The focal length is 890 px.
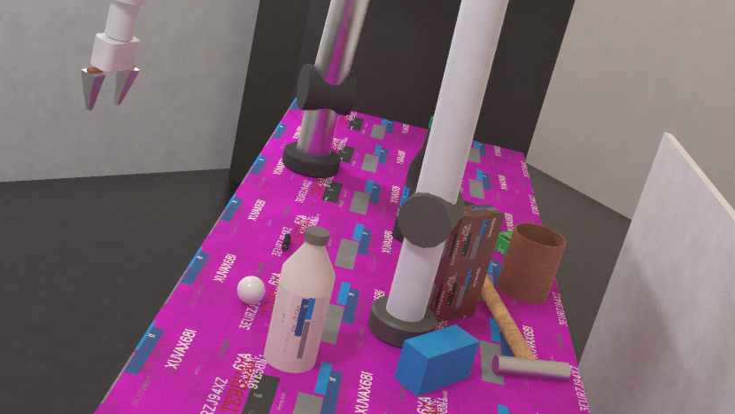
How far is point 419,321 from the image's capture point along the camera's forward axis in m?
1.269

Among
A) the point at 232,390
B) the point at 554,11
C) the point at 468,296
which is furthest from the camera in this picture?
the point at 554,11

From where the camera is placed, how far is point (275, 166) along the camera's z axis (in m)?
1.802

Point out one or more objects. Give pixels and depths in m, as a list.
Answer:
- box [436,359]: 1.146 m
- hammer [518,346]: 1.294 m
- bottle [301,305]: 1.103 m
- ball [251,290]: 1.254 m

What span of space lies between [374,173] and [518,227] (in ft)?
1.537

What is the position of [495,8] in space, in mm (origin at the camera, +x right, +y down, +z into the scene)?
(159, -246, 1096)

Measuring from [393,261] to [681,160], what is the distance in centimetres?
92.0

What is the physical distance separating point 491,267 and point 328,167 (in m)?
0.410

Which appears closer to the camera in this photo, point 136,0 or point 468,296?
point 136,0

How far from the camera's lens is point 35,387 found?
242.2cm

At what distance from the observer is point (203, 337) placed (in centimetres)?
117.1

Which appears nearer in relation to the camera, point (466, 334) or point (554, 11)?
point (466, 334)

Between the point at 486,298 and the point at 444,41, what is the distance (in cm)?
95.1

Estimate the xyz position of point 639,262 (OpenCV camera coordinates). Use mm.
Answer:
(678, 139, 2202)

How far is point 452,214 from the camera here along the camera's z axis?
3.904ft

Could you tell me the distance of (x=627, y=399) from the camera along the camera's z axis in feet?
6.749

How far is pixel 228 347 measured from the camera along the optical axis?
3.812 ft

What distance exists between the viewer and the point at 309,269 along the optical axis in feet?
3.590
